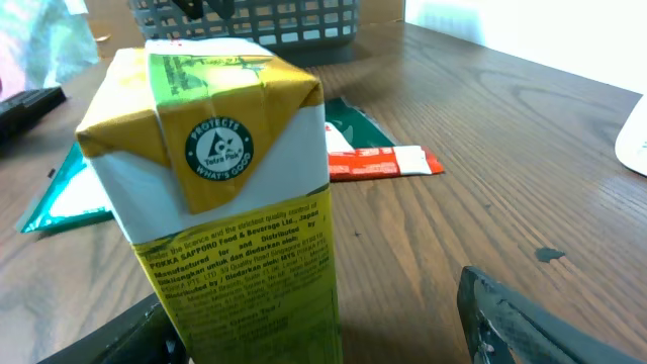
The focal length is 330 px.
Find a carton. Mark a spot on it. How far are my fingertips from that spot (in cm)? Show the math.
Where the fingertips would meet: pixel (319, 301), depth ≈ 9.5 cm
Carton: pixel (200, 131), depth ≈ 5.1 cm
Ahead = object depth - fingertip depth = 5.1 - 9.5 = -4.4 cm
Right of the fingertips ≈ -1.8 cm
Down from the fingertips ≈ -4.2 cm
Total distance = √(ahead² + right² + down²) = √((-4.4)² + (-1.8)² + (-4.2)²) = 6.3 cm
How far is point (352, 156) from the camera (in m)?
0.272
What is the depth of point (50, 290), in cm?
19.4
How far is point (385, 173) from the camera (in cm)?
26.0
